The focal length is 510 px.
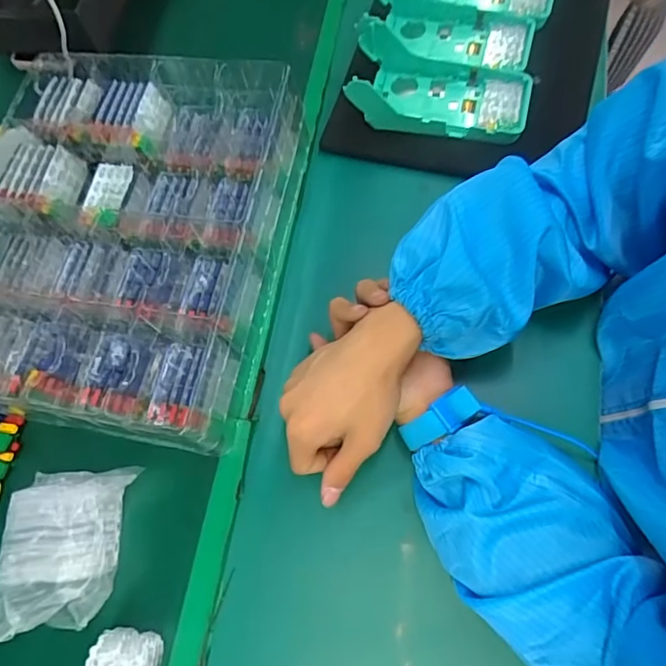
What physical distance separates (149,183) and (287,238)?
14.0cm

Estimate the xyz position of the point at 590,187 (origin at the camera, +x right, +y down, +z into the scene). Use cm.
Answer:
(19.5, -11.0, 38.4)

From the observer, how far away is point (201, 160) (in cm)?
47.3

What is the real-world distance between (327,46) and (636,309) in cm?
41.8

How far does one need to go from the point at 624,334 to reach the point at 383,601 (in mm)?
291

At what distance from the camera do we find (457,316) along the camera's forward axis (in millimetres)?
366

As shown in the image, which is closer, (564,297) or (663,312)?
(663,312)

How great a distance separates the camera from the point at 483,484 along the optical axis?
35.3cm

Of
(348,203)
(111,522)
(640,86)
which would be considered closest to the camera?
(640,86)

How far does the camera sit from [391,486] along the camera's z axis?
1.505 ft

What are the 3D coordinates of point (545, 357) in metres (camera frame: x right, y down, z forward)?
(0.192, 0.022, 0.460)

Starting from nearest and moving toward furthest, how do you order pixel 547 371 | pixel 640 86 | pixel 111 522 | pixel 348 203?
1. pixel 640 86
2. pixel 111 522
3. pixel 547 371
4. pixel 348 203

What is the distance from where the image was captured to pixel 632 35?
0.62 metres

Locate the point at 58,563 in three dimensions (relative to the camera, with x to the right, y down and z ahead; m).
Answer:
(-0.199, 0.167, 0.370)

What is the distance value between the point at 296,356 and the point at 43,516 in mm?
244

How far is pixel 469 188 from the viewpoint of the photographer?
1.240 ft

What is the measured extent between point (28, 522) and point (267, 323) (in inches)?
9.41

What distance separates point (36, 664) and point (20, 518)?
11.3 cm

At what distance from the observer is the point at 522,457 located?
360mm

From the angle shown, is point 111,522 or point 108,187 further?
point 108,187

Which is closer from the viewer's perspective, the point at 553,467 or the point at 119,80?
the point at 553,467

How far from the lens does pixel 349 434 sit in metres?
0.36

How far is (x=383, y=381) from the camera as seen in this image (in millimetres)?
359
